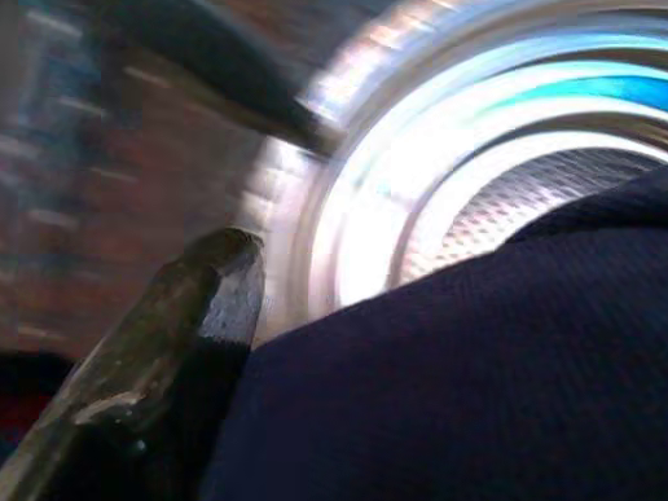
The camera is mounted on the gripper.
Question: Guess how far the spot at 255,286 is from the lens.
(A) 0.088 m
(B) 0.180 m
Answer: A

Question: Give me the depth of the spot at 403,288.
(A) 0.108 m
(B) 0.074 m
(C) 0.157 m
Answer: B

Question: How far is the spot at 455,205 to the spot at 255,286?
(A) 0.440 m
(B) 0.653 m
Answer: A

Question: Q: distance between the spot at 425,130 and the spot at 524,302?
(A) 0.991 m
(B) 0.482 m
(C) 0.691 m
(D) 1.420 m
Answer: B

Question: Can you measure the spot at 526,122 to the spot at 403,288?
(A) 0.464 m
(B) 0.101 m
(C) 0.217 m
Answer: A

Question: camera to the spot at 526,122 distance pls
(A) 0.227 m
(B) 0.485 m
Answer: B

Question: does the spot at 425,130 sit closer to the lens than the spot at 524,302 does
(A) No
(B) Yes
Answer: A

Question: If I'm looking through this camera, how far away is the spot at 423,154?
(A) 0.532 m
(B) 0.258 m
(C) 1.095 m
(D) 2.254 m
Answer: A

